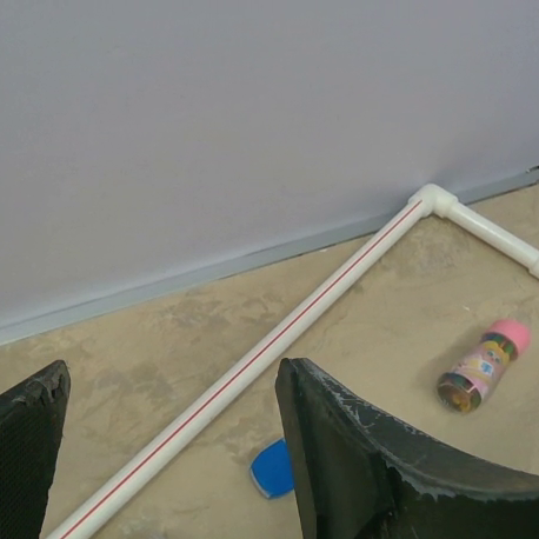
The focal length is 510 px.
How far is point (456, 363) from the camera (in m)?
0.527
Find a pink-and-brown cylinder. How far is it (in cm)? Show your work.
Position in the image: (483, 366)
Edge pixels: (470, 352), (500, 381)
Apparent span = sqrt((500 - 470)**2 + (381 - 352)**2) = 42 px
Actual span ~ 4.0 cm
Depth = focal length * actual span / apparent span = 510 * 4.0 / 42 = 48.6 cm
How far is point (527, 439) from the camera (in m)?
0.509
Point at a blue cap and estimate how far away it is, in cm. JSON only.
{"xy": [273, 468], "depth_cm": 45.9}
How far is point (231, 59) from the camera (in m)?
0.428
